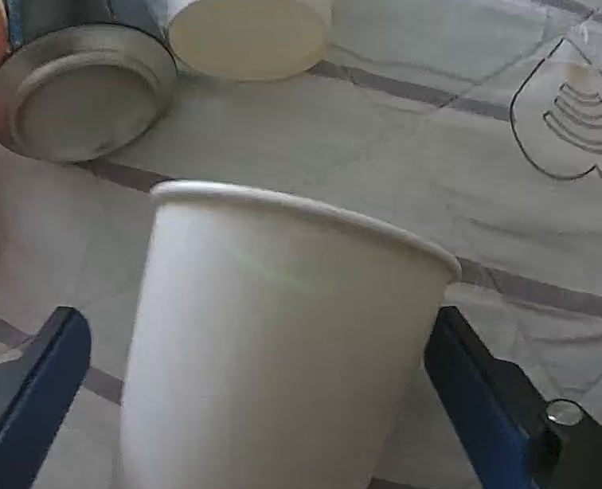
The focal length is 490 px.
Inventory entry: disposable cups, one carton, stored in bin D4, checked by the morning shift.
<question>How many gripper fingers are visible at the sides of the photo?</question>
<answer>Two gripper fingers are visible.</answer>
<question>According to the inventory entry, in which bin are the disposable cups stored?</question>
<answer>Bin D4</answer>
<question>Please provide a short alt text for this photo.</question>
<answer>A pale cup stands between two dark gripper fingers above a striped cloth.</answer>
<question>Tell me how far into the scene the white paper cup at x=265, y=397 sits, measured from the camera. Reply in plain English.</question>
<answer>82 mm or so.</answer>
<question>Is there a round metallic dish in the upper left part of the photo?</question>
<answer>Yes, there is.</answer>
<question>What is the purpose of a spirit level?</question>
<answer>A spirit level is used to check whether a surface is perfectly horizontal or vertical.</answer>
